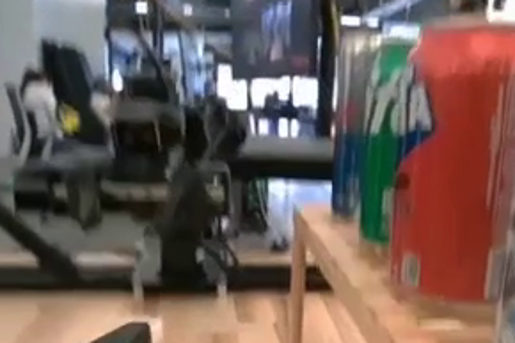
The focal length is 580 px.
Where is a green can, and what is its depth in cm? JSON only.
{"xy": [388, 70], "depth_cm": 31.9}
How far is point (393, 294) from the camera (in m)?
0.285
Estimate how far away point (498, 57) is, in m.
0.226
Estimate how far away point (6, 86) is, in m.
4.514
